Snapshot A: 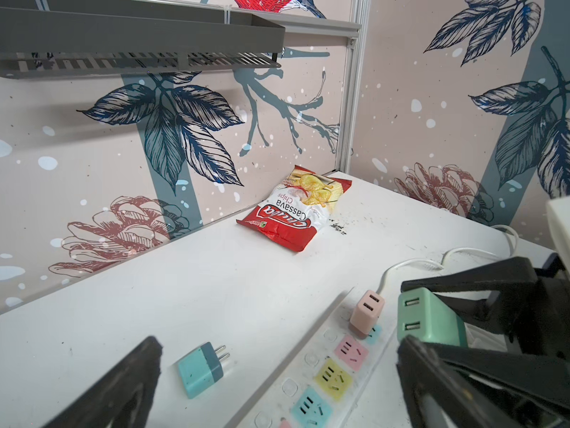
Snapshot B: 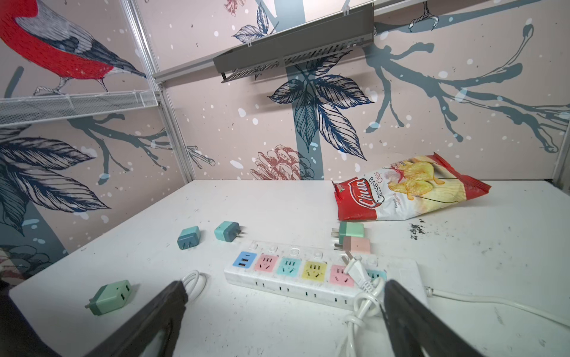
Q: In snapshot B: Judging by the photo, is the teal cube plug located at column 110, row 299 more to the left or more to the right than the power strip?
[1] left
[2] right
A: [1]
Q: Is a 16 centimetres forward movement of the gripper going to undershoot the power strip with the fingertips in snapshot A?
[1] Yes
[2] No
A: [2]
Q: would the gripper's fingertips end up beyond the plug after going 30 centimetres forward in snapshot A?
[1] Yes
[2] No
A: [1]
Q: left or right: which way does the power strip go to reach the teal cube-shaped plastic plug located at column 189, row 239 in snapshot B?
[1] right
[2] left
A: [2]
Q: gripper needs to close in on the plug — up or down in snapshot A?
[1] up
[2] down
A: [2]
